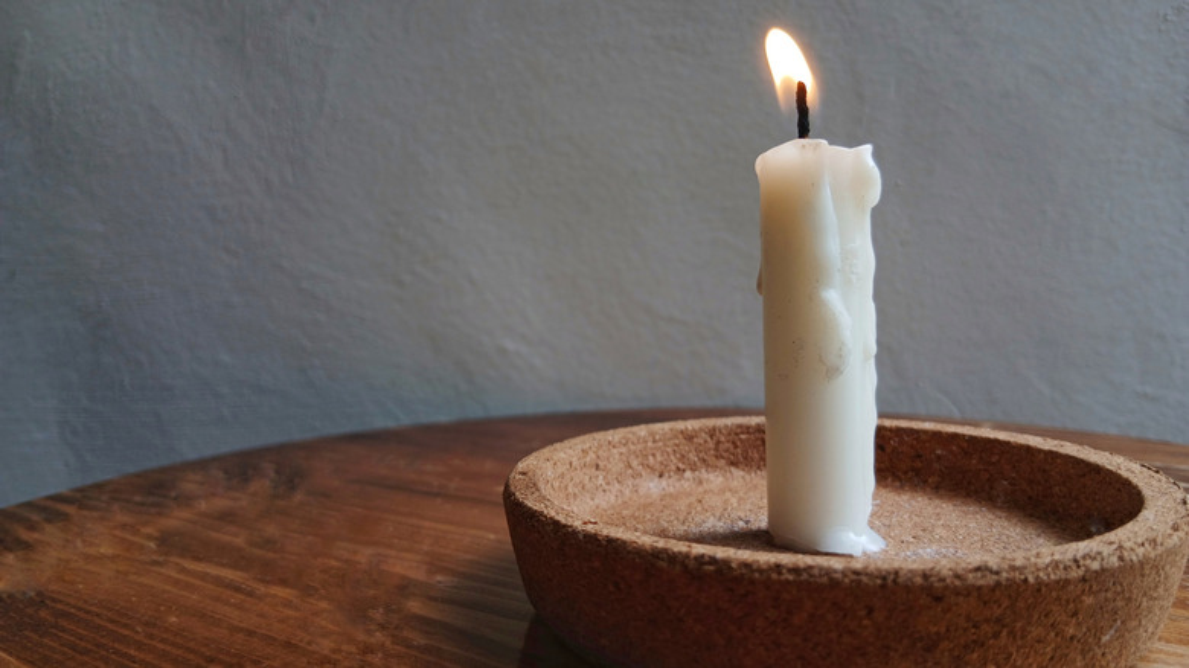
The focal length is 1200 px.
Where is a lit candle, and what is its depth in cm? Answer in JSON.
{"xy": [816, 327], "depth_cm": 23.0}
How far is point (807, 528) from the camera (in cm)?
23.2
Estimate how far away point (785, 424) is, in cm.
23.6
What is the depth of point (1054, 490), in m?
0.25
